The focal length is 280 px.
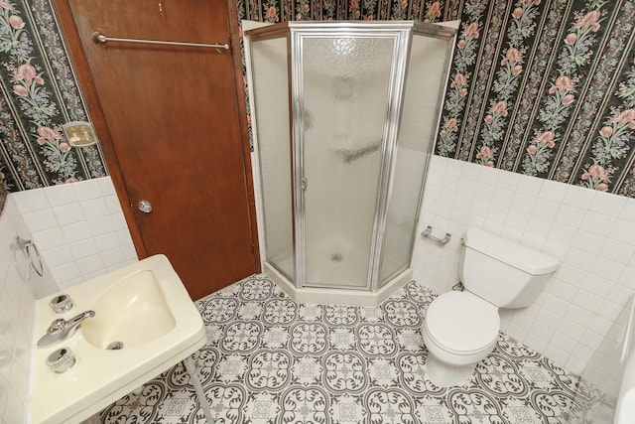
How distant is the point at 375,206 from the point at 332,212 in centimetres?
34

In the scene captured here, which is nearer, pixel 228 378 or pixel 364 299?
pixel 228 378

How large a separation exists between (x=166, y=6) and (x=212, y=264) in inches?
60.0

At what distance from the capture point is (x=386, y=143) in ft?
5.21

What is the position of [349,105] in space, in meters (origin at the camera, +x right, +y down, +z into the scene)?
(0.19, -0.62, 1.66)

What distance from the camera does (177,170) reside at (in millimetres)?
1653

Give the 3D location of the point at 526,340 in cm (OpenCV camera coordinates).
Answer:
(127, 78, 172)

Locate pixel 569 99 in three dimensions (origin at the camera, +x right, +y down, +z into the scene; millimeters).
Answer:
(1153, -514, 1298)

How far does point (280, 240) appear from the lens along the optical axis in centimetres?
215

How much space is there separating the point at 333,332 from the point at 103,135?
1.68 metres

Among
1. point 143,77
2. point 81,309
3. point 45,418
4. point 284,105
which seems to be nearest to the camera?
point 45,418

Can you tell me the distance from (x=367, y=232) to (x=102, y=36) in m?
1.71

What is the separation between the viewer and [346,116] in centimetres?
169

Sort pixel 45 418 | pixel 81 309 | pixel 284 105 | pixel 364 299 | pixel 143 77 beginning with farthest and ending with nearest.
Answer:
pixel 364 299 > pixel 284 105 > pixel 143 77 > pixel 81 309 > pixel 45 418

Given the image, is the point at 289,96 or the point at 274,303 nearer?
the point at 289,96

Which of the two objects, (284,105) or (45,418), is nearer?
(45,418)

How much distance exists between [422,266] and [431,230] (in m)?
0.32

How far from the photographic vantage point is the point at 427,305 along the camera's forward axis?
6.68 ft

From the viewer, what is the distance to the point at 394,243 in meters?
2.02

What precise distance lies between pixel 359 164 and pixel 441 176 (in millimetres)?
569

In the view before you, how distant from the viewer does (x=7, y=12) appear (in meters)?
1.05

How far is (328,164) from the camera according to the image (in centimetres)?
183

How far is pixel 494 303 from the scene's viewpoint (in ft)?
5.14
